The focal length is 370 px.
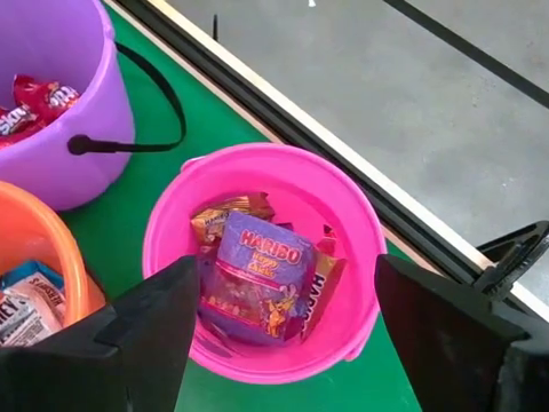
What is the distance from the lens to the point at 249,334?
0.929 ft

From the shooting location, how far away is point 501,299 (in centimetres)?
32.5

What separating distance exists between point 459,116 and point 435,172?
28.2 cm

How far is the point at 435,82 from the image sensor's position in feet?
5.022

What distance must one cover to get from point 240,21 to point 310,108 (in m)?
0.515

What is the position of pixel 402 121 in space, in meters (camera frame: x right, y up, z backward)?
(0.487, 0.322, -1.449)

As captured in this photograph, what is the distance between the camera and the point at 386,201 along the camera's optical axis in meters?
0.370

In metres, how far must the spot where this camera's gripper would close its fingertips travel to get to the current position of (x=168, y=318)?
0.043

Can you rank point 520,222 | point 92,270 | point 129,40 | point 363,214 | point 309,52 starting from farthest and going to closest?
point 309,52
point 520,222
point 129,40
point 92,270
point 363,214

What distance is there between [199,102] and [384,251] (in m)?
0.266

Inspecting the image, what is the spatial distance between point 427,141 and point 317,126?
116.9 centimetres

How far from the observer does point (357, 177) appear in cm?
38.1

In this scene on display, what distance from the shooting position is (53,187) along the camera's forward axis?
0.890 ft

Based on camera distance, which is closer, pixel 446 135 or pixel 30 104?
pixel 30 104

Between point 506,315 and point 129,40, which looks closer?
point 506,315

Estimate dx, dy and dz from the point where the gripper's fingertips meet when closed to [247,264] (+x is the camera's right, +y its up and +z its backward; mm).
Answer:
(-26, -25, -170)

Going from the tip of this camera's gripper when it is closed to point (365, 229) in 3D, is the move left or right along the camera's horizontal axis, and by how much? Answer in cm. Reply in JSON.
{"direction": "right", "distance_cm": 5.4}

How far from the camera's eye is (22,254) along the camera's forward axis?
27.8 cm

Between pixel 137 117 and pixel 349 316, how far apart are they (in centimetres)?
29.2

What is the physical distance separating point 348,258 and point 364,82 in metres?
1.369

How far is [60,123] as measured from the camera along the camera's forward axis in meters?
0.226

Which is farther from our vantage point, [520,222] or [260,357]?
[520,222]

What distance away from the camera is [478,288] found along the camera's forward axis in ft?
1.085

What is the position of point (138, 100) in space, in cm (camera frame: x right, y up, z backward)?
(-14.7, 11.4, -39.6)

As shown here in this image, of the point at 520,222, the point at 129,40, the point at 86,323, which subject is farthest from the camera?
the point at 520,222

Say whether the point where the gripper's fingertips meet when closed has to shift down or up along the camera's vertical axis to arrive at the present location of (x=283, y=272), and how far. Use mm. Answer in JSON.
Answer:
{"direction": "down", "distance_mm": 32}

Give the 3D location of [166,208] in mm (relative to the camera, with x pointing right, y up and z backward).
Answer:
(-69, -2, -234)
